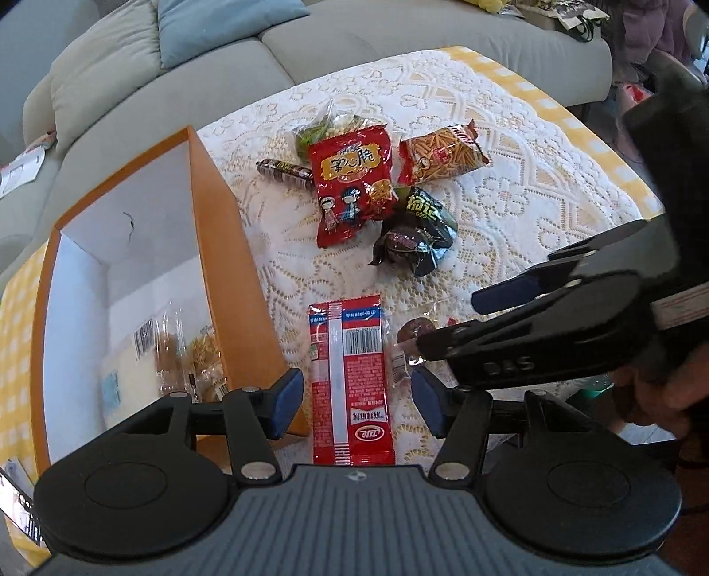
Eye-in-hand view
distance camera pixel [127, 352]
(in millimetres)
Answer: 245 millimetres.
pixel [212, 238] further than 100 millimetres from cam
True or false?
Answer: True.
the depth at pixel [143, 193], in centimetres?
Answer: 30.5 centimetres.
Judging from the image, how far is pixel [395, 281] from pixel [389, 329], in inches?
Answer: 1.8 inches.
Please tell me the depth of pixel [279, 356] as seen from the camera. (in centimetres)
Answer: 26.5 centimetres.
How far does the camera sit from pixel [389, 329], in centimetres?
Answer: 27.5 centimetres.
